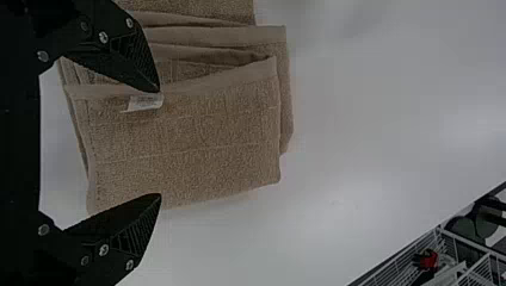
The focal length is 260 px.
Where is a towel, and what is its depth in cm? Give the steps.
Pixel: (197, 137)
Edges: (71, 109), (288, 92)
Size in the image = sqrt((288 - 71)**2 + (109 - 92)**2) = 218 px
Actual size ~ 19.8 cm
Depth = focal length * actual size / size in the image = 260 * 19.8 / 218 = 23.6 cm
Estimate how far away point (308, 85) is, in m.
0.31
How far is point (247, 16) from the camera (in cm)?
25.6
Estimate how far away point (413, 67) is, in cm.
36.4
